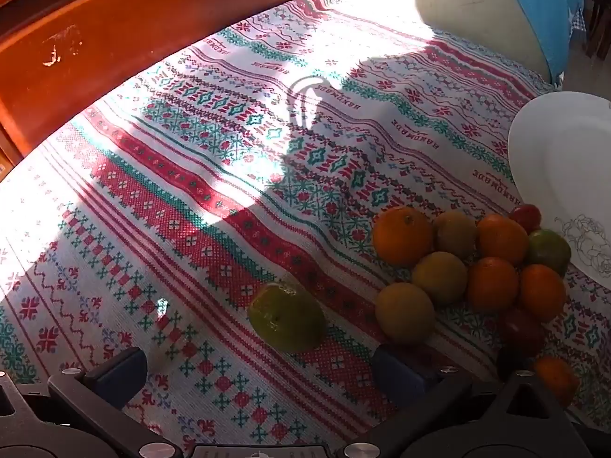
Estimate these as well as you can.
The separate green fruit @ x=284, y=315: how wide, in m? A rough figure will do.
0.03 m
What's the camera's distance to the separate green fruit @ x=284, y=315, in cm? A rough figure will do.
14 cm
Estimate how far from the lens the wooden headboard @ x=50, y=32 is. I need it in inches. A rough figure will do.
7 in
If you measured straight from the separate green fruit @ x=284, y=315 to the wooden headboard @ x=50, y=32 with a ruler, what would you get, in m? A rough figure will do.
0.27 m
